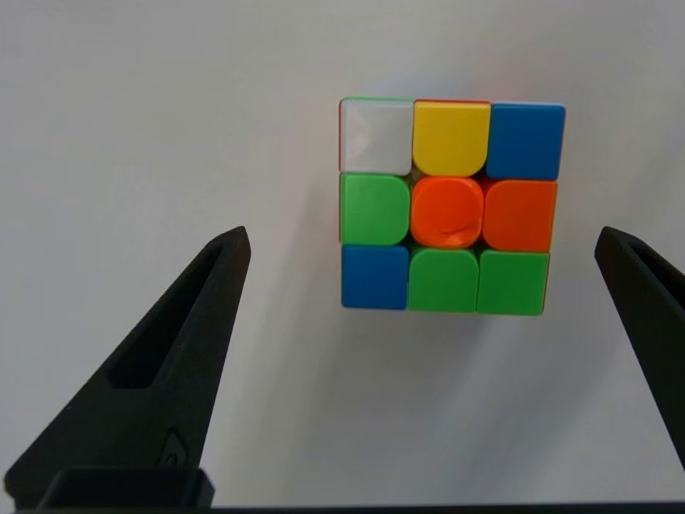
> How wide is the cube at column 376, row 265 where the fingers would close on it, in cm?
1.7 cm
